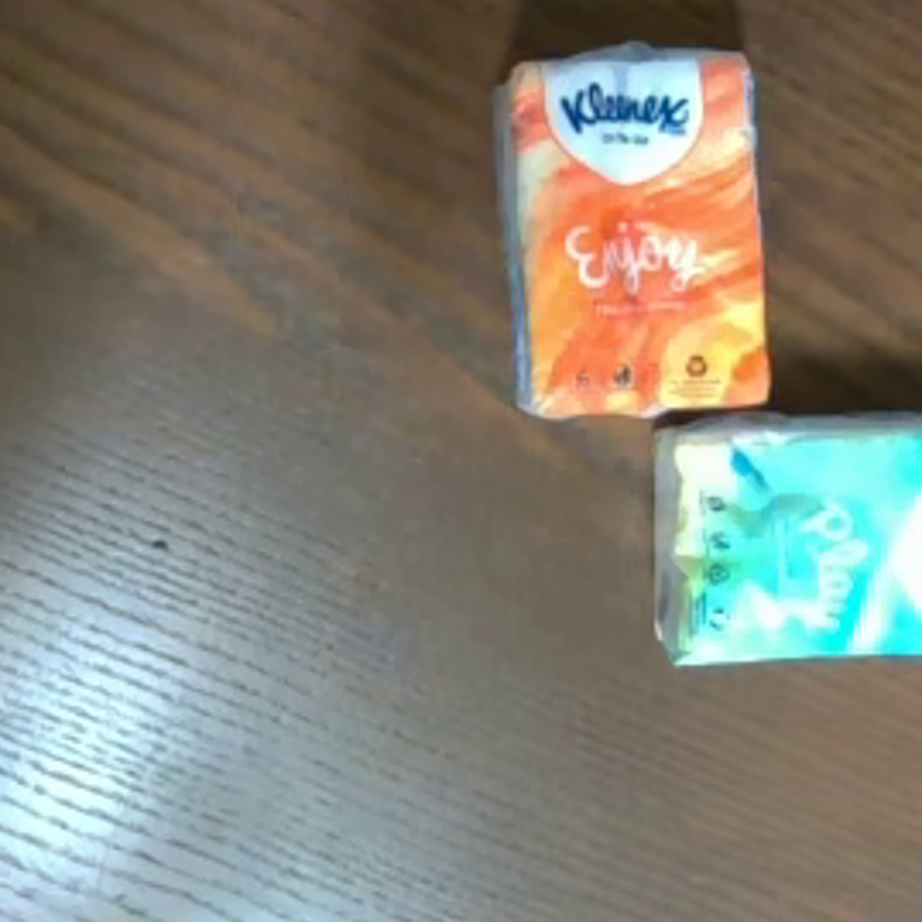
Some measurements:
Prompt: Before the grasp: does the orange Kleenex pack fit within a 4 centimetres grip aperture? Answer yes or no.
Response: No.

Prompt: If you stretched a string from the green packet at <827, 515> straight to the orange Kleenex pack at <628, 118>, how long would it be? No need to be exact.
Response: Somewhere around 9 centimetres.

